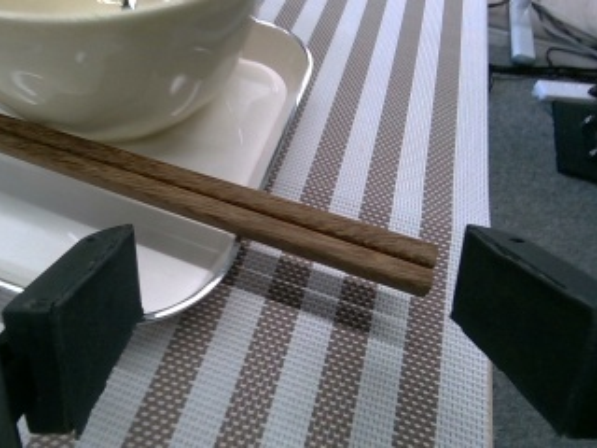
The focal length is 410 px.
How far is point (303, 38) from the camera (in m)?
0.217
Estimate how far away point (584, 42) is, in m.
1.206
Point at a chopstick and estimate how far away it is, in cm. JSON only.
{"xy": [381, 256], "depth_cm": 11.0}
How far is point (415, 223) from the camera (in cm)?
15.2
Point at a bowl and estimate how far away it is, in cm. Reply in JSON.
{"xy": [103, 70], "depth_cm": 10.8}
